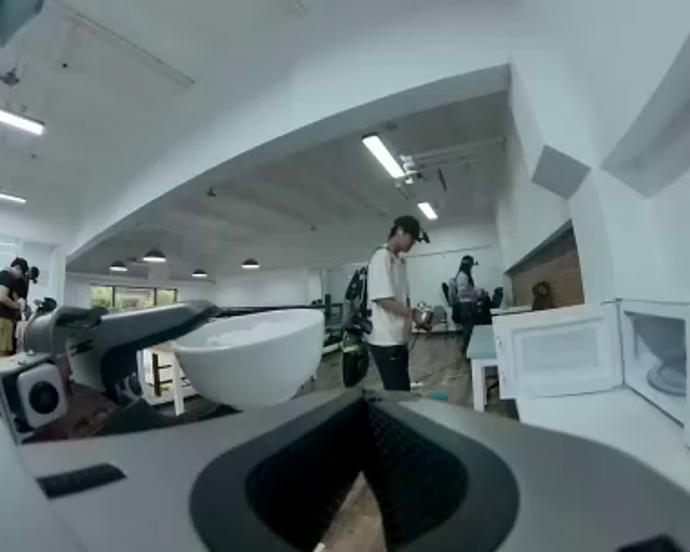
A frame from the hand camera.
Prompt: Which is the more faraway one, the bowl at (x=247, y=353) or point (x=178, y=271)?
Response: Point (x=178, y=271).

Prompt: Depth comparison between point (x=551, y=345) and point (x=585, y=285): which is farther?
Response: Point (x=585, y=285).

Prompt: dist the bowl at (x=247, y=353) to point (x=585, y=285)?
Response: 1404mm.

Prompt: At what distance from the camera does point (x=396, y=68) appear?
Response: 1198mm.

